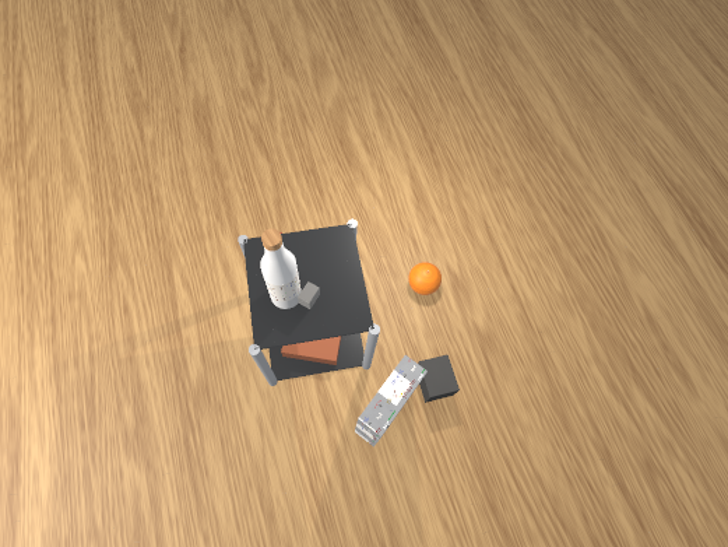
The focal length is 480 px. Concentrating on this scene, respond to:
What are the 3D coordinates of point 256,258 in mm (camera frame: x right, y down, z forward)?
(-217, -30, 963)

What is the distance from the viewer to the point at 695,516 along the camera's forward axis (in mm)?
1072

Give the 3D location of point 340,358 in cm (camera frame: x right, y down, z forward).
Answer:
(-5.9, 20.8, 116.7)

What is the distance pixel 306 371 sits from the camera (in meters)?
1.15

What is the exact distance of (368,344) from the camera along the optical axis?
983 millimetres

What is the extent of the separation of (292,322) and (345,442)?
35.9cm

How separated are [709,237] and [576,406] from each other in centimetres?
65.9

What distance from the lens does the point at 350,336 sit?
3.910 ft

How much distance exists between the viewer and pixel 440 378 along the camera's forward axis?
1098mm

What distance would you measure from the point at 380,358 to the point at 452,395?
0.19 metres

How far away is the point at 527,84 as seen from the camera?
1.58 meters

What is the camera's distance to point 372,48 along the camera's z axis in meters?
1.62

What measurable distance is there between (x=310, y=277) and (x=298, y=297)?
6.7cm

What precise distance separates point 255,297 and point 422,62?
3.561 feet

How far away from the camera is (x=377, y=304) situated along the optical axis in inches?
48.80

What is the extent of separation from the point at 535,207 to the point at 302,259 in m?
0.76

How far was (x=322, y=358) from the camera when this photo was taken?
112.5cm

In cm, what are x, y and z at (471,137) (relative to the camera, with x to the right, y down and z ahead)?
(32.8, -41.3, 148.1)
